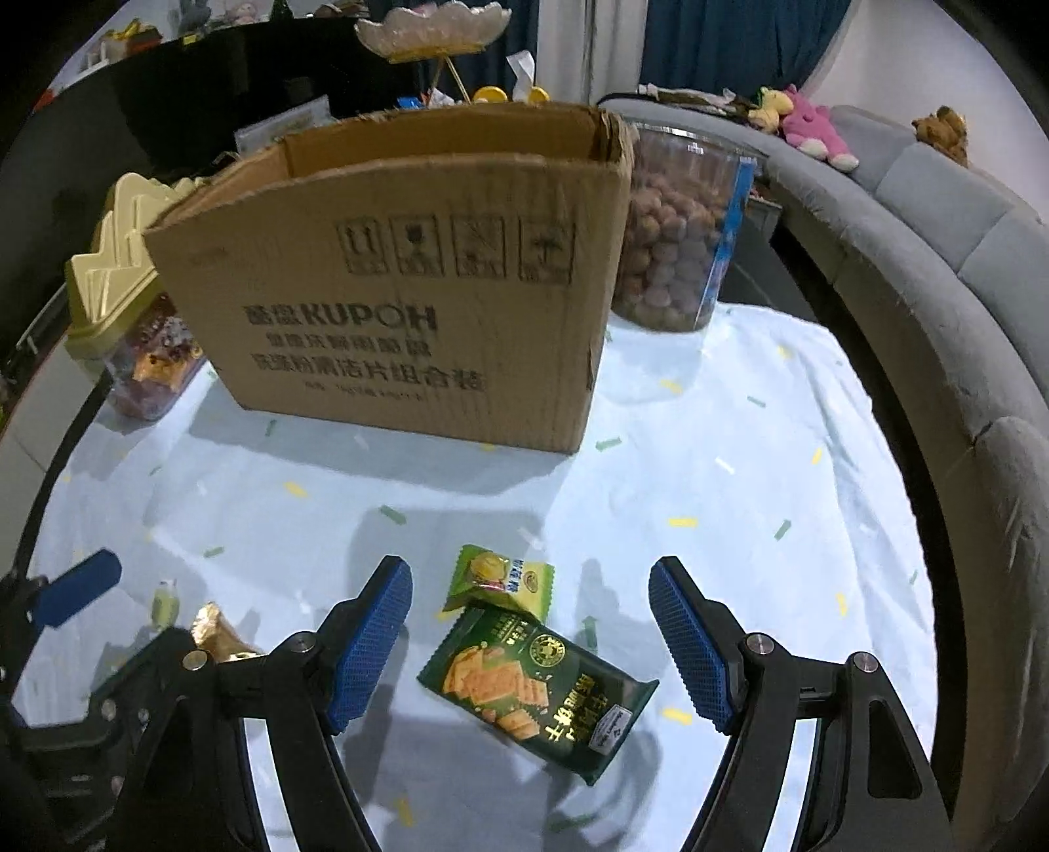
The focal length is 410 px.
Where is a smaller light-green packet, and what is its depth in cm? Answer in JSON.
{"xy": [502, 580], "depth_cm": 15.8}
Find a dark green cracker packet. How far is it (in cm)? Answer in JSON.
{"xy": [541, 689], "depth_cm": 13.9}
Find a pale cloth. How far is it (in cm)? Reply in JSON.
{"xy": [754, 459], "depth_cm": 21.5}
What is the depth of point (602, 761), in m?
0.12
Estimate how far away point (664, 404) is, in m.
0.24
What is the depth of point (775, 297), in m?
0.34
